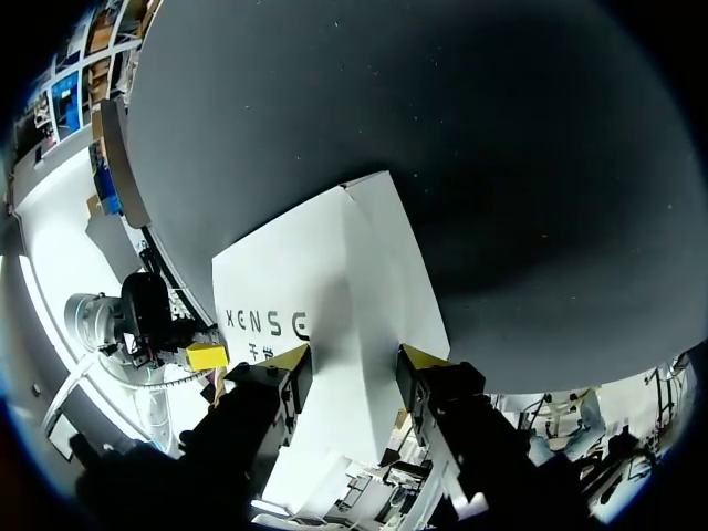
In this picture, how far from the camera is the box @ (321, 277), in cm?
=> 10.0
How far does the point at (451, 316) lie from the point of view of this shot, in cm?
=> 14.9
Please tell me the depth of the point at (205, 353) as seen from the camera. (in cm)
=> 17.5
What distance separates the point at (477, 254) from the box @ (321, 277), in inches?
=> 3.3
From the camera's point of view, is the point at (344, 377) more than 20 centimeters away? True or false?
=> false
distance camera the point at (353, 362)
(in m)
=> 0.095
